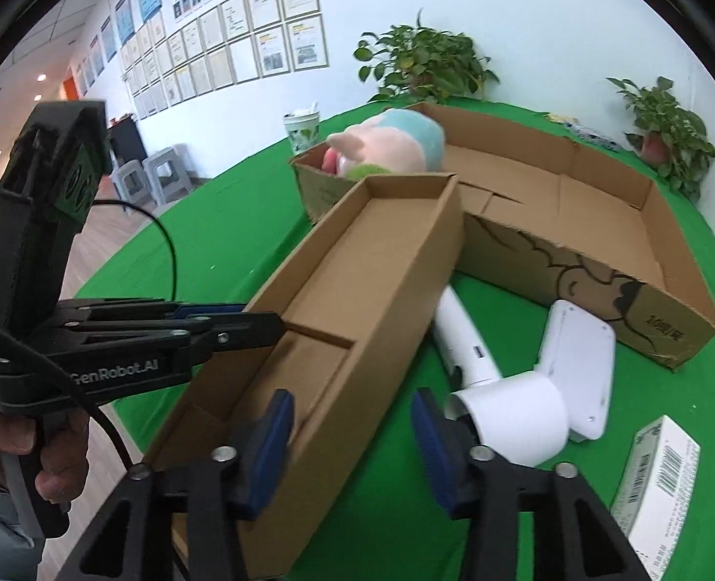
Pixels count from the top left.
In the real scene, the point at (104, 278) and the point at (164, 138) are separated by 2986 mm, point to point.
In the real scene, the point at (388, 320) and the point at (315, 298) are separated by 59 mm, point to point.
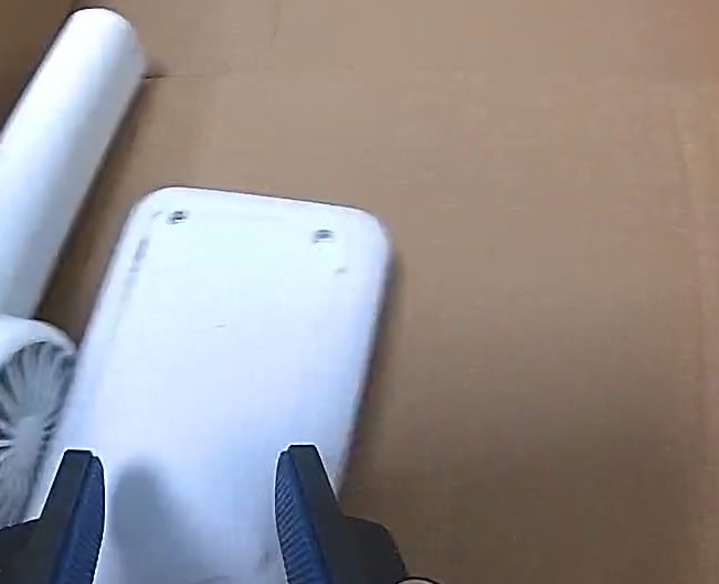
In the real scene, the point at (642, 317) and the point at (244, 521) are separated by 107 mm, point to point.
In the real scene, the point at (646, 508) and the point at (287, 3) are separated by 189 mm, point to point.
